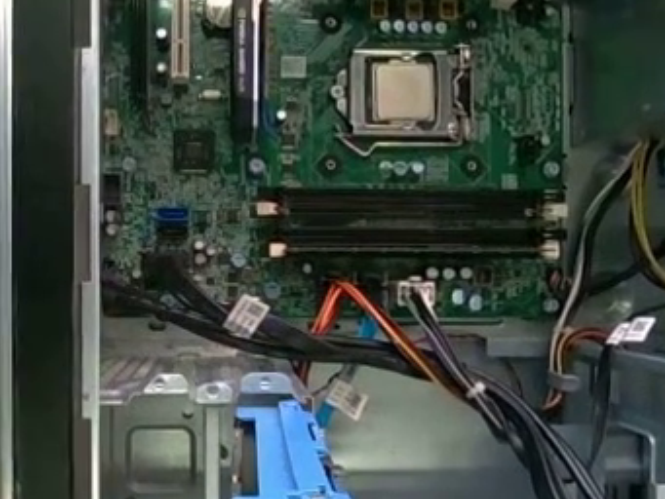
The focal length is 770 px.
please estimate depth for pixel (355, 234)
401 mm
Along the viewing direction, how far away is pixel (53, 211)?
236 mm
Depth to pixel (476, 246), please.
411 mm
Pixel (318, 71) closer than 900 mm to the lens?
Yes
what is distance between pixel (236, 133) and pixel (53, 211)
129 mm
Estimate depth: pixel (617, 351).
359 mm
